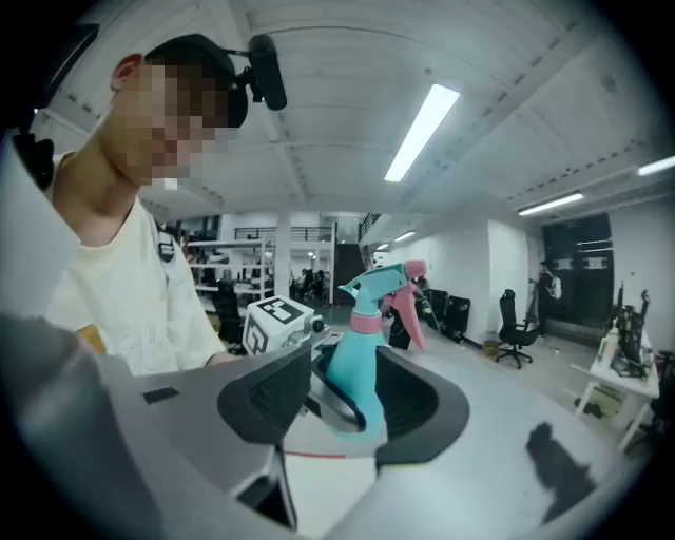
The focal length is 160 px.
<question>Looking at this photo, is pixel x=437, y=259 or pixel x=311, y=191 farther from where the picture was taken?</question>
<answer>pixel x=437, y=259</answer>
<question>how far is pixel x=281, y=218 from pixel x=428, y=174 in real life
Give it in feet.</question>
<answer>9.9 ft</answer>
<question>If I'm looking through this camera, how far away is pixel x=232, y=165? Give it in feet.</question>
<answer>6.6 ft</answer>
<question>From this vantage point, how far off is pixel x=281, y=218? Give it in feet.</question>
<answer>10.9 ft</answer>
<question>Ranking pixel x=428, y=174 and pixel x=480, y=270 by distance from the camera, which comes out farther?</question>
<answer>pixel x=480, y=270</answer>
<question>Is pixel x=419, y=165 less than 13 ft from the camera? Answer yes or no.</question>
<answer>yes</answer>
